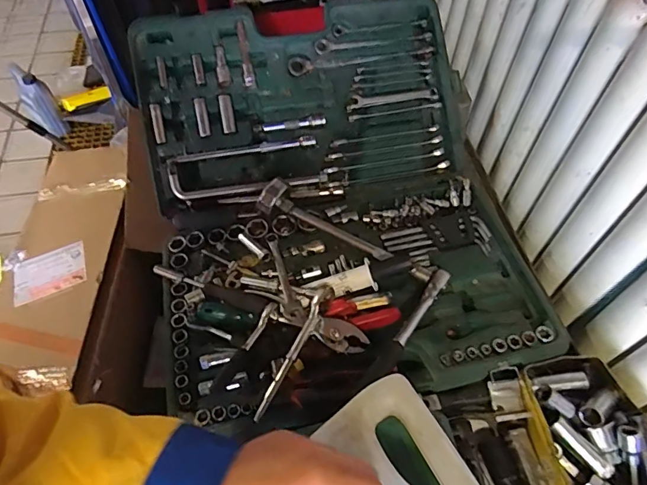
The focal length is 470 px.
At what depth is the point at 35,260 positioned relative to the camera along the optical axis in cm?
111.7

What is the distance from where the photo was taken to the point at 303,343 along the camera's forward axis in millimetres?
608

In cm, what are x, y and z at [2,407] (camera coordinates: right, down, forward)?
(-21.1, 10.9, 30.7)

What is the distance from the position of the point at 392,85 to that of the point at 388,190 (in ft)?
0.647

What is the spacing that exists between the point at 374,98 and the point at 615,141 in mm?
385

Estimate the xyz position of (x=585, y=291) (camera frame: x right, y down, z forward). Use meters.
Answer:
(0.392, 0.074, 0.701)

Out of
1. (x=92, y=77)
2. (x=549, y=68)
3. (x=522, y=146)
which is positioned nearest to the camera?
(x=549, y=68)

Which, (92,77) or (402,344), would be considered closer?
(402,344)

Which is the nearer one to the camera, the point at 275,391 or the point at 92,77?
the point at 275,391

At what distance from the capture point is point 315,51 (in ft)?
2.705

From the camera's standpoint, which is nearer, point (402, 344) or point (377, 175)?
point (402, 344)

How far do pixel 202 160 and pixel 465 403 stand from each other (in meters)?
0.550

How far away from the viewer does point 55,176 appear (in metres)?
1.310

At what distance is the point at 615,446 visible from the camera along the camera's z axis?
0.559 metres

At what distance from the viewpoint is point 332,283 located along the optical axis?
2.143ft

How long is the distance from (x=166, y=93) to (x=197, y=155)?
0.371 ft

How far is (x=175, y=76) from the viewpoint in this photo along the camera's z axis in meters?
0.788

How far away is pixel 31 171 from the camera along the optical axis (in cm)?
213.3

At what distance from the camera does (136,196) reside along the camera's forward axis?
1.193 metres

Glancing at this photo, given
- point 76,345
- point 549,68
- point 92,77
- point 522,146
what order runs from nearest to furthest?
point 549,68
point 522,146
point 76,345
point 92,77

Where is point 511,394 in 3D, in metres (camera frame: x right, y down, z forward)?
(0.247, 0.199, 0.613)

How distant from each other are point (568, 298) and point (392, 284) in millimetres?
292

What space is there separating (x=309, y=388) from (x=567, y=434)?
1.043 ft
